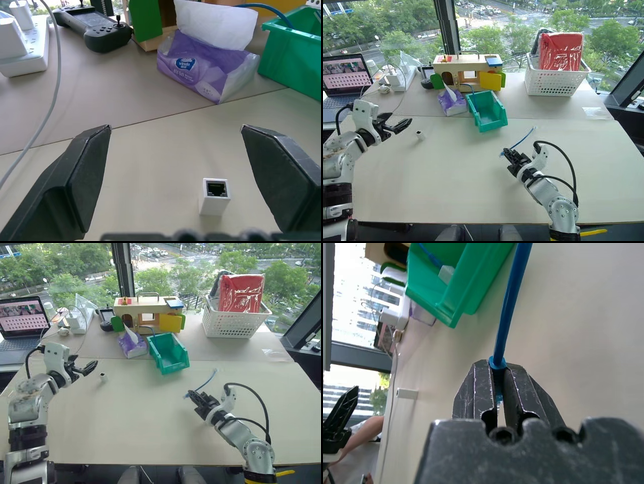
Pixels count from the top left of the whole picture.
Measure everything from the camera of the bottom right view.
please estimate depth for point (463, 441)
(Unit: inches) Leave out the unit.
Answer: 1.7
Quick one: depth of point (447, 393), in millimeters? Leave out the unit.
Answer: 257
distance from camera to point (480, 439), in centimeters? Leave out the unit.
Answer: 4.5
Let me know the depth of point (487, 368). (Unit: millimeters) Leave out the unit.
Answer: 83
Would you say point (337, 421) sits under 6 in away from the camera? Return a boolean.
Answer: false
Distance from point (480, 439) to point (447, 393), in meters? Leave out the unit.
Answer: 0.218
